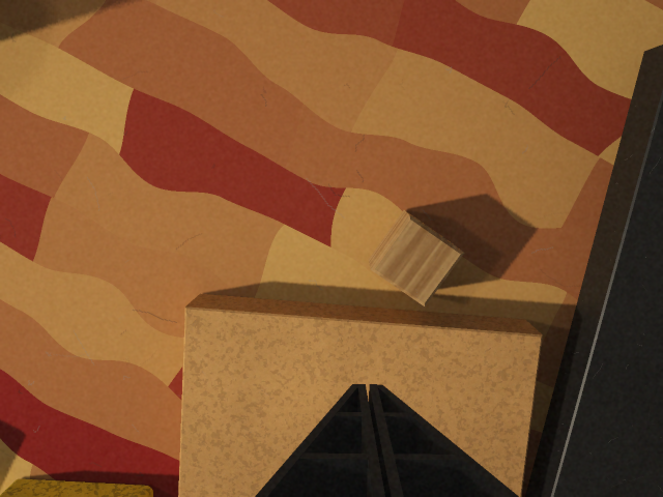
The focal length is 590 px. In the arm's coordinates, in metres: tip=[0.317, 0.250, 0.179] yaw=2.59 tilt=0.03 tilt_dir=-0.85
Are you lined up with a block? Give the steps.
Block: pixel (414, 258)
Going straight down, the gripper lands at: (359, 296)
Offset right in the picture ≈ 0.023 m
Offset up in the picture ≈ 0.024 m
Picture right, in the arm's axes = (cos(yaw), sin(yaw)) = (cos(2.59), sin(2.59)) = (-0.852, 0.524)
Picture up, in the arm's axes = (-sin(yaw), cos(yaw)) = (-0.524, -0.852)
Move = offset right × picture right + offset up × picture up = 0.023 × (-0.852, 0.524) + 0.024 × (-0.524, -0.852) = (-0.032, -0.008) m
Target = tip + move = (0.317, 0.250) + (-0.032, -0.008) = (0.285, 0.242) m
Length of the move = √((-0.032)² + (-0.008)²) = 0.033 m
Lined up (within 0.02 m)? 0.033 ≥ 0.02, so no
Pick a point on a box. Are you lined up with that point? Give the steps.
Box: pixel (324, 349)
Going straight down, the gripper lands at: (359, 296)
Offset right in the picture ≈ -0.015 m
Offset up in the picture ≈ -0.018 m
Picture right, in the arm's axes = (cos(yaw), sin(yaw)) = (cos(2.59), sin(2.59)) = (-0.852, 0.524)
Picture up, in the arm's axes = (-sin(yaw), cos(yaw)) = (-0.524, -0.852)
Move = offset right × picture right + offset up × picture up = -0.015 × (-0.852, 0.524) + (-0.018) × (-0.524, -0.852) = (0.022, 0.007) m
Target = tip + move = (0.317, 0.250) + (0.022, 0.007) = (0.339, 0.257) m
Length of the move = √(0.022² + 0.007²) = 0.023 m
Lined up (within 0.02 m)? 0.023 ≥ 0.02, so no
